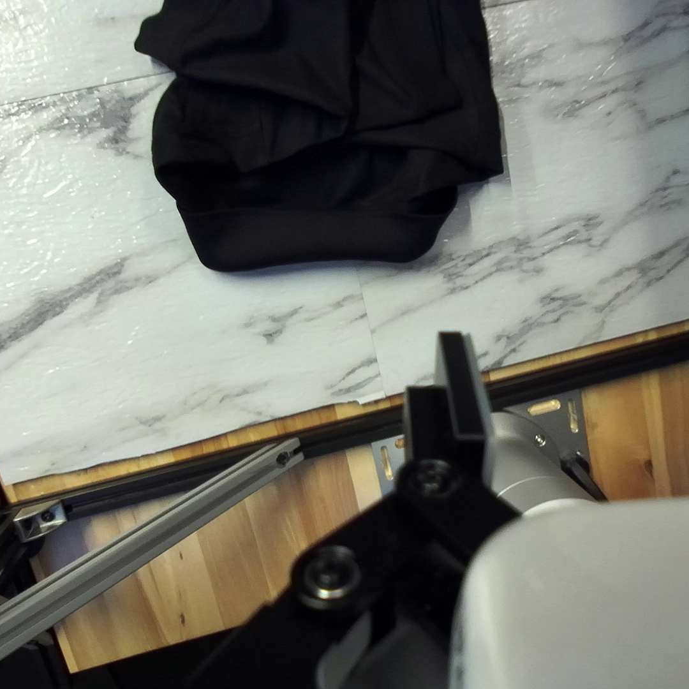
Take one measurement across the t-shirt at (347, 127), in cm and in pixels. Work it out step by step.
True span ≈ 25.2 cm
Endpoints: (153, 138), (498, 119)
Span in the image = √((498 − 153)² + (138 − 119)²) = 346 px
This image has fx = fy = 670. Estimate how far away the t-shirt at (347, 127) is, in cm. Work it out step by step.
Depth = focal length × true span ÷ span in the image = 670 × 25.2 ÷ 346 = 48.8 cm
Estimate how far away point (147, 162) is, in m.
0.491
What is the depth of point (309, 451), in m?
0.542
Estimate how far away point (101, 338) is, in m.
0.510
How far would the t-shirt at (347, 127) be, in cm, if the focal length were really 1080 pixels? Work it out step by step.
Depth = focal length × true span ÷ span in the image = 1080 × 25.2 ÷ 346 = 78.7 cm
